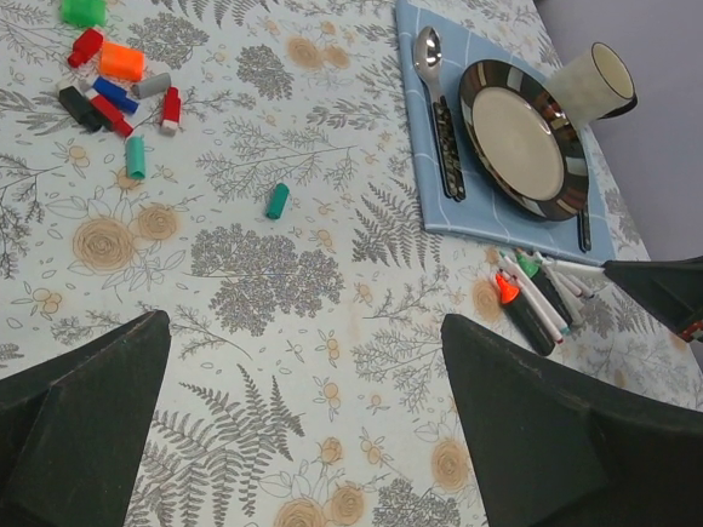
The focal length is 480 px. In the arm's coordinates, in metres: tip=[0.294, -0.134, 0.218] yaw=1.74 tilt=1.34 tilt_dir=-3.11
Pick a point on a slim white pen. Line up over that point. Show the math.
Slim white pen: pixel (506, 262)
Where the gripper would land: (159, 404)
Error right in the image ≈ 0.345 m
Error up in the image ≈ 0.173 m
Image right, in the arm's axes = (cos(yaw), sin(yaw)) = (cos(1.74), sin(1.74)) = (-0.168, 0.986)
Image up, in the arm's axes = (-sin(yaw), cos(yaw)) = (-0.986, -0.168)
Move = error right * image right + error up * image up = 0.345 * (-0.168, 0.986) + 0.173 * (-0.986, -0.168) = (-0.229, 0.311) m
Goal = tip + move = (0.294, -0.134) + (-0.229, 0.311) = (0.065, 0.177) m
Distance to move = sqrt((-0.229)^2 + 0.311^2) = 0.386 m
Lined up before the move (within 0.02 m)? 0.386 >= 0.02, so no
